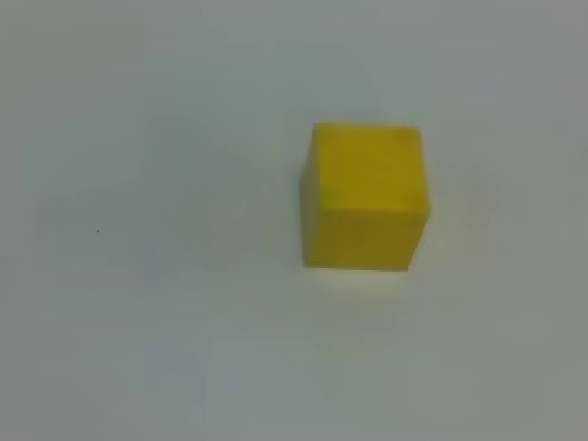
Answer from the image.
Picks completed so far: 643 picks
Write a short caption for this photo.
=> Single block on a plain surface
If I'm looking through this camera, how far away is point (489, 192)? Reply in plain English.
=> It's roughly 0.455 m from the lens.
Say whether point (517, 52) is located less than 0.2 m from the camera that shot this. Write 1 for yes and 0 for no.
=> 0
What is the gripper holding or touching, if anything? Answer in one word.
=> Nothing
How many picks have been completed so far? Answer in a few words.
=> 643 picks
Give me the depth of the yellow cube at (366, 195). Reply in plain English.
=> Around 0.388 m.
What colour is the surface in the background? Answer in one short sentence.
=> The surface is a pale grey.
